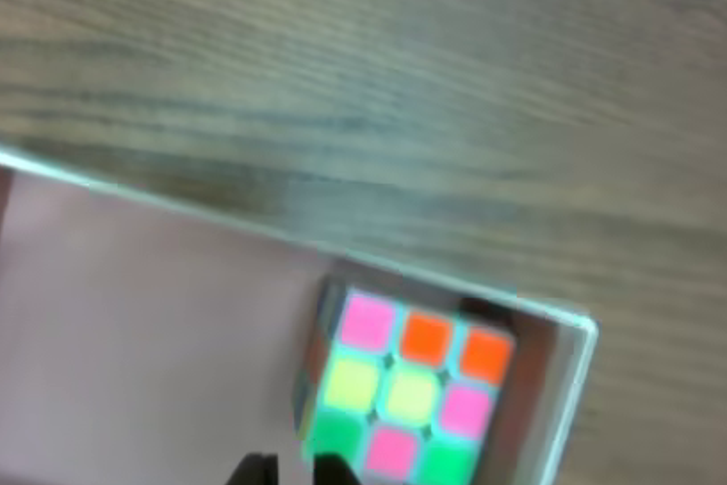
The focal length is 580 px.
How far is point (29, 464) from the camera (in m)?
0.236
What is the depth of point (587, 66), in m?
0.232
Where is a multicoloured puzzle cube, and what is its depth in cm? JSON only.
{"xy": [405, 368], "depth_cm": 18.0}
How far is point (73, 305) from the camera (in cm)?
23.1
